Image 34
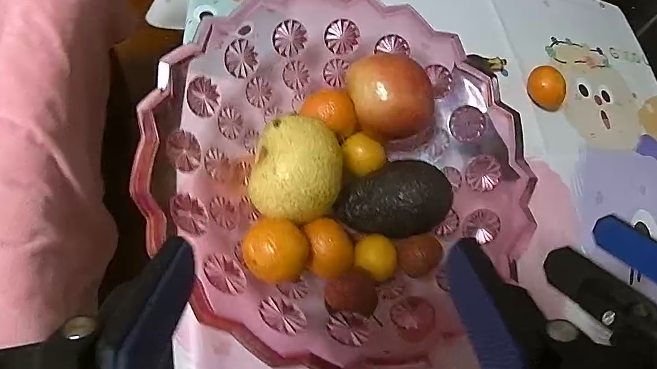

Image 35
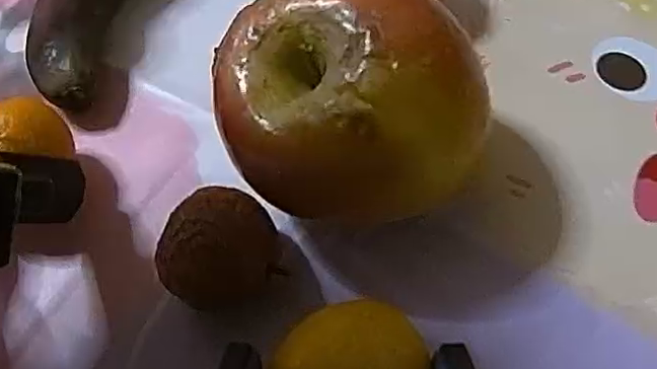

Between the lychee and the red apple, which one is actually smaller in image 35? lychee
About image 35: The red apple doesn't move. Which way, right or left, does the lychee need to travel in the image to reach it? right
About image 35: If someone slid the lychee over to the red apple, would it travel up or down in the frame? up
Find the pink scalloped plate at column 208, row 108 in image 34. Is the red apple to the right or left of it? right
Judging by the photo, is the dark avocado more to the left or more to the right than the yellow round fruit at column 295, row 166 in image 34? right
